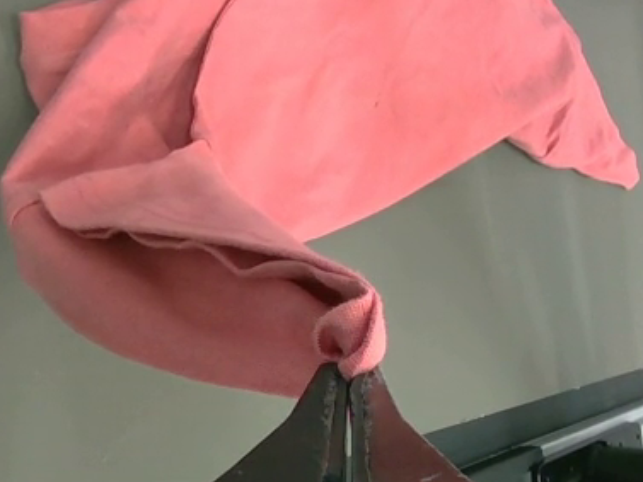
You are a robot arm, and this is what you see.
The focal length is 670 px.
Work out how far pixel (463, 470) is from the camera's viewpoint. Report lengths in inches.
Along the camera's viewing axis, pixel (463, 470) is 19.6 in out.
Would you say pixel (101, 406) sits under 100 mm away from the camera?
no
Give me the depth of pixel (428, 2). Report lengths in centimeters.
Measured from the camera, pixel (428, 2) is 51.2 cm away.
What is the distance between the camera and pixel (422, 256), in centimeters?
From the lens, pixel (422, 256) is about 48.4 cm away.
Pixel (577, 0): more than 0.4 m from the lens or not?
yes
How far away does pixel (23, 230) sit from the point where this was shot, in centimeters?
Pixel (23, 230) is at a depth of 23.1 cm.
